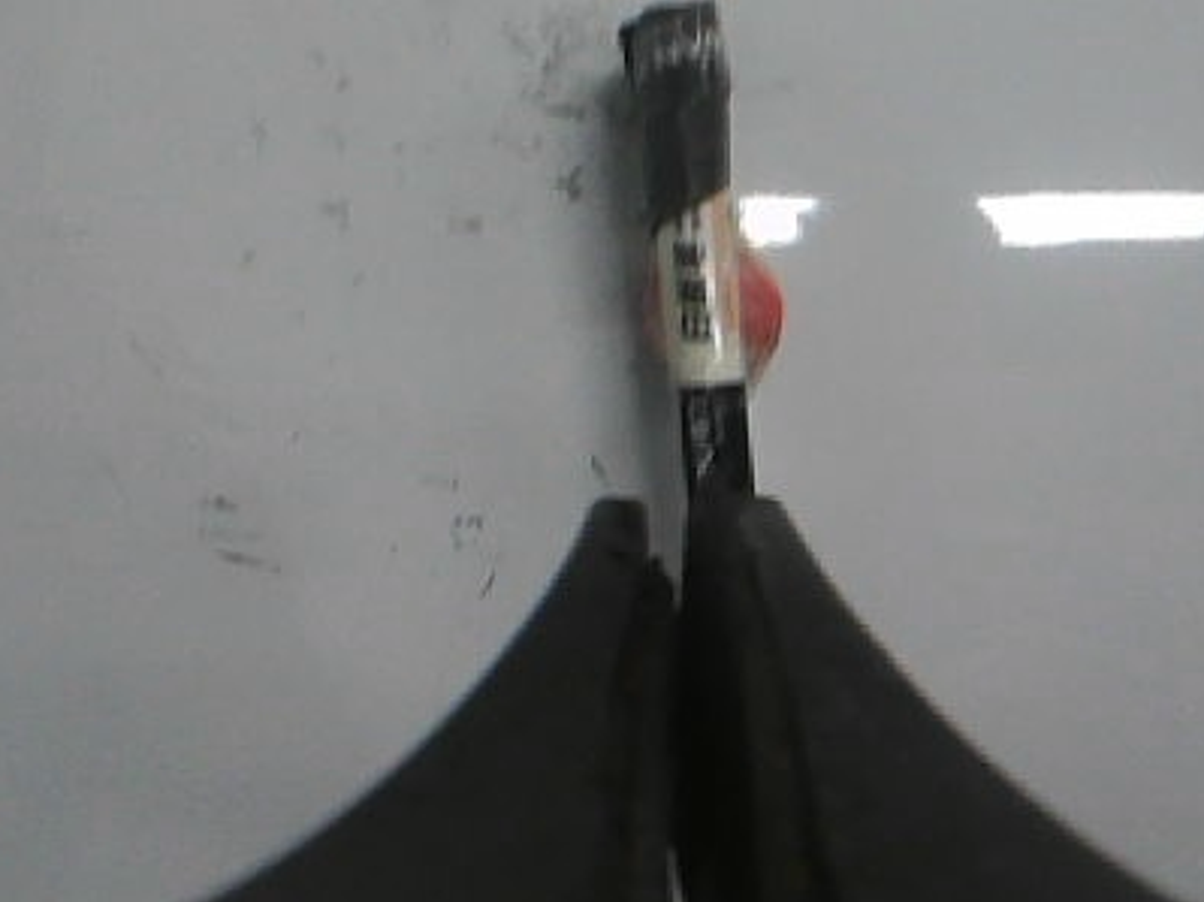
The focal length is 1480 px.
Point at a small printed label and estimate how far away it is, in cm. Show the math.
Pixel: (695, 257)
Edge pixels: (694, 207), (704, 385)
Size in pixels = sqrt((704 - 694)**2 + (385 - 207)**2) = 178 px
True size ~ 3.6 cm
Distance from the camera = focal length * true size / size in pixels = 1480 * 3.6 / 178 = 29.9 cm
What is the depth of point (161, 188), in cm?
31.9
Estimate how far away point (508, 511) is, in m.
0.317
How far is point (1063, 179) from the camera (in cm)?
32.6
